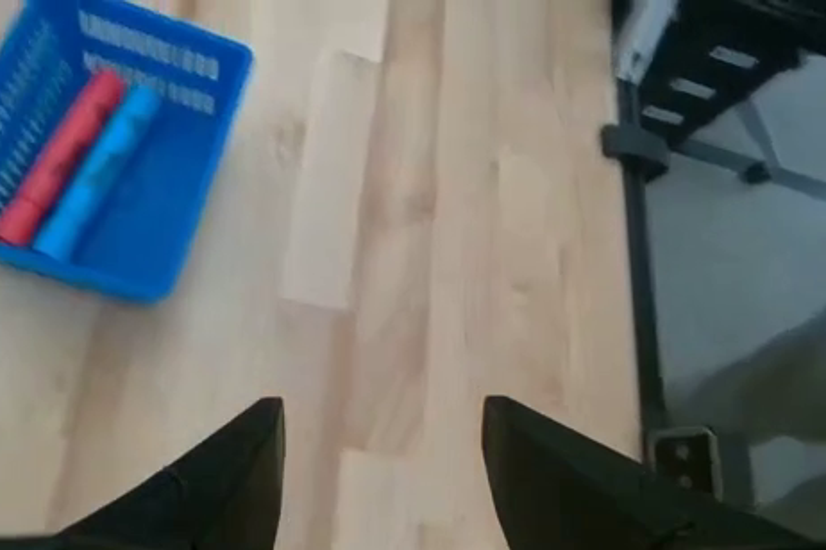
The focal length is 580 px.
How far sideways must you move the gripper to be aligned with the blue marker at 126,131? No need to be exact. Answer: Left by 0.13 m.
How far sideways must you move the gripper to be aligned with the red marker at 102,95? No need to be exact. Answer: Left by 0.14 m.
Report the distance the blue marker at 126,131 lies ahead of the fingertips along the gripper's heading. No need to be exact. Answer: 0.24 m.
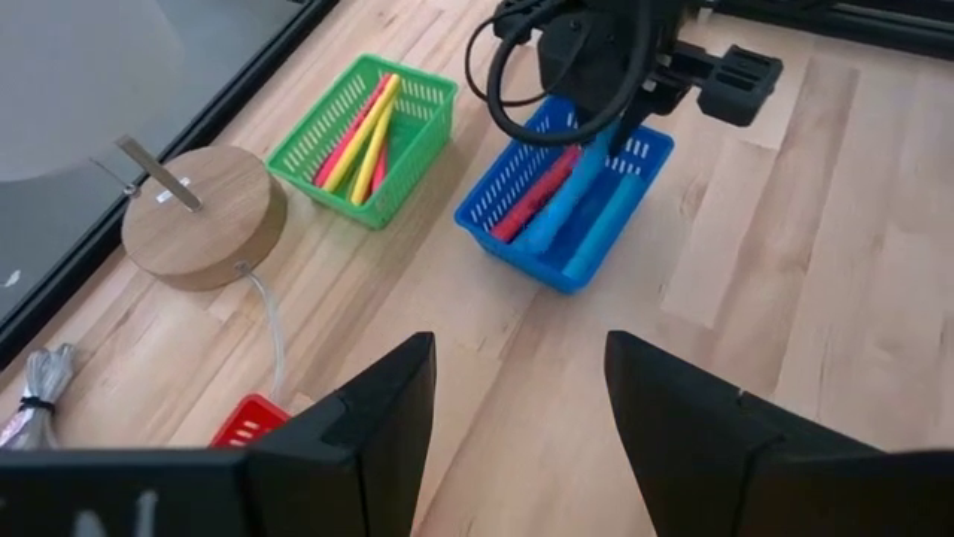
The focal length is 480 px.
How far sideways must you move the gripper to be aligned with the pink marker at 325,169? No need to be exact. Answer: Left by 0.16 m.
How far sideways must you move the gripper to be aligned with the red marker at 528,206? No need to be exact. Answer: Right by 0.03 m.
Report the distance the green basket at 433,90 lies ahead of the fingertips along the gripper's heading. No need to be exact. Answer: 0.38 m.
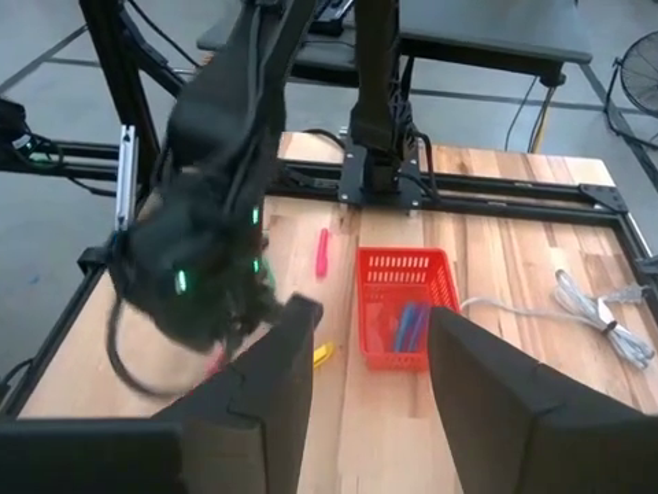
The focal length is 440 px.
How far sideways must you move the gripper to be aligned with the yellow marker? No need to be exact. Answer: Left by 0.02 m.
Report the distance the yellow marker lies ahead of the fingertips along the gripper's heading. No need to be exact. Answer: 0.34 m.
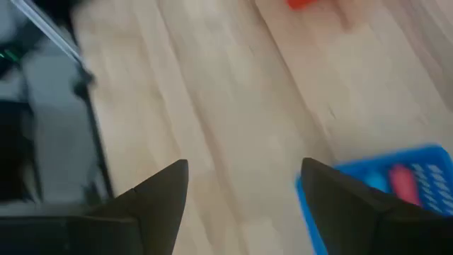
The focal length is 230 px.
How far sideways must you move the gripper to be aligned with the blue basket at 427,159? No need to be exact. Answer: Right by 0.15 m.
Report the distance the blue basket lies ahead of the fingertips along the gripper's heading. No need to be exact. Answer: 0.07 m.
